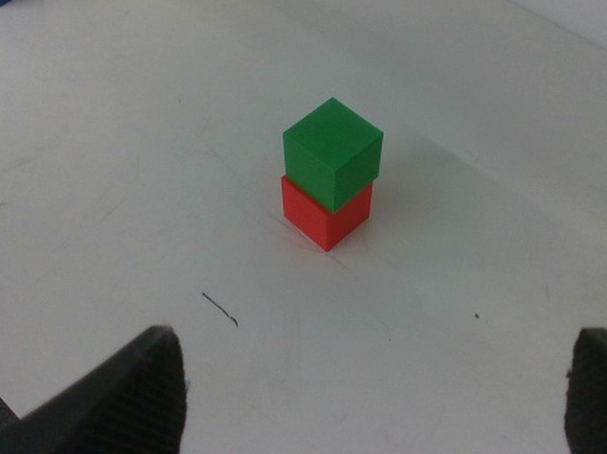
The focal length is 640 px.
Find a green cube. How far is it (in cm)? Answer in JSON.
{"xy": [334, 143], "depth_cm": 43.4}
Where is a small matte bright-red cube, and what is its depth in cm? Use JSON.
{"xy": [327, 227], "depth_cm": 48.2}
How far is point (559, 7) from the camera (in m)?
0.668
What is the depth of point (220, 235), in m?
0.511
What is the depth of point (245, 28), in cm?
64.4
